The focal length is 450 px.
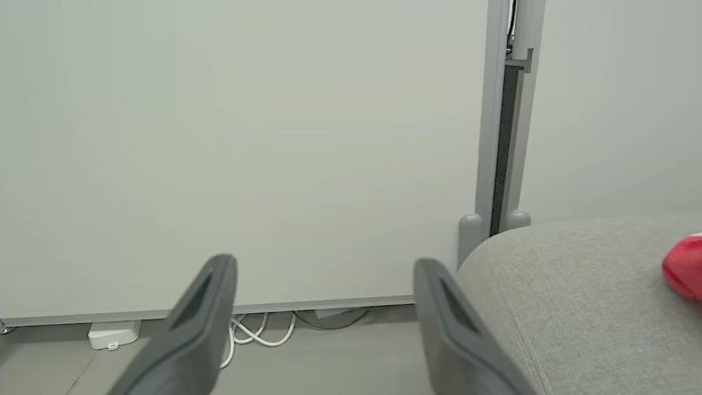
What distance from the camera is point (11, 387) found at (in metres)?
0.76

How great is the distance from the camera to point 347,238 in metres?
0.79

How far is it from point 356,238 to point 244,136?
0.26 metres

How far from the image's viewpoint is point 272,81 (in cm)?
68.5

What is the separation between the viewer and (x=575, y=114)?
2.343 ft

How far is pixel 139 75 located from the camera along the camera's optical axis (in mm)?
677

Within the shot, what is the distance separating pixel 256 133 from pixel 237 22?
0.518 ft

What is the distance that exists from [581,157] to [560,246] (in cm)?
36.1

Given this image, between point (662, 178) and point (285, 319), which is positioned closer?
point (662, 178)

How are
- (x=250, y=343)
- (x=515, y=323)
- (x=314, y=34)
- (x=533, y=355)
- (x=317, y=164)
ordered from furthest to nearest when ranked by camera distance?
(x=250, y=343)
(x=317, y=164)
(x=314, y=34)
(x=515, y=323)
(x=533, y=355)

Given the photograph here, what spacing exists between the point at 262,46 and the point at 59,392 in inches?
27.51

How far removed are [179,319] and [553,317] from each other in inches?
13.22

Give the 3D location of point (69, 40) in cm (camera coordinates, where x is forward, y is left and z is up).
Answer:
(65.5, 41.2, 23.0)

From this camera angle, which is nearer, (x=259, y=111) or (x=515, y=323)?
(x=515, y=323)

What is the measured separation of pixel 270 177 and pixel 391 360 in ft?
1.28

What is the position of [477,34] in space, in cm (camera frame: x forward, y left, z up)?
(67.1, -17.7, 22.9)

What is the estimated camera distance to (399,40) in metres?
0.67

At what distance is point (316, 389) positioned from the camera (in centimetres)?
73.2

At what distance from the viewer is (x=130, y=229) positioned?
0.77 meters

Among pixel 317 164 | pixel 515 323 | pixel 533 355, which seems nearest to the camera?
pixel 533 355

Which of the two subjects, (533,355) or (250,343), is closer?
(533,355)

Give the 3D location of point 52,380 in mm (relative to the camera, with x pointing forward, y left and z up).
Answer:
(775, 563, -342)

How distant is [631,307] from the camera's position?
0.33m
